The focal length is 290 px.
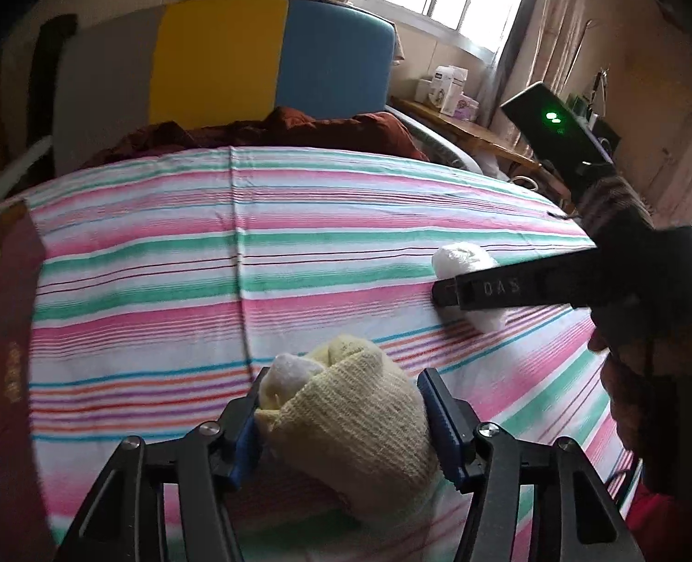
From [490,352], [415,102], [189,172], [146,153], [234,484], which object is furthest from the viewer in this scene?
[415,102]

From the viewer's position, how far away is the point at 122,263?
0.150 m

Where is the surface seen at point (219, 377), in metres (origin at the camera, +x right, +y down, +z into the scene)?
(-0.059, 0.045, 0.119)

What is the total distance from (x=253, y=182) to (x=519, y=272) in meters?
0.240

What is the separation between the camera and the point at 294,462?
0.076 m

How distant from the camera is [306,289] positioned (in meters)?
0.174

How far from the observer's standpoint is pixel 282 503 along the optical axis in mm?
85

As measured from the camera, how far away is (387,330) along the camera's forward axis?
6.55 inches

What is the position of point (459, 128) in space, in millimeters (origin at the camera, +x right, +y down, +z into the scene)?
(372, -513, 794)

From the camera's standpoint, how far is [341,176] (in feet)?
1.016

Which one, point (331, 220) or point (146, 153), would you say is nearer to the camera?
point (331, 220)

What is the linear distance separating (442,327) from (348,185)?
0.614ft

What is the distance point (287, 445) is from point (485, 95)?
1691 mm

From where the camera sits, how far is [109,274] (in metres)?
0.141

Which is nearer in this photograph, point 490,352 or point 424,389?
point 424,389

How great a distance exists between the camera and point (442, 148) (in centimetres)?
64.8

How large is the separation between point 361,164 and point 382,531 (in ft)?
1.216

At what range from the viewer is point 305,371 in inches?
3.64

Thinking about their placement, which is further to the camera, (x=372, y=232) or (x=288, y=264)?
(x=372, y=232)

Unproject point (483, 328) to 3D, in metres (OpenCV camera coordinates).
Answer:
(0.095, 0.032, 0.178)

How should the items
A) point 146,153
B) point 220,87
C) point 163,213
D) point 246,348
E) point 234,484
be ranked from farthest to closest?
1. point 220,87
2. point 146,153
3. point 163,213
4. point 246,348
5. point 234,484

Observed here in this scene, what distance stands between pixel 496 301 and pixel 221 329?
15.4cm

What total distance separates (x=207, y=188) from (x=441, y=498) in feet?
0.942
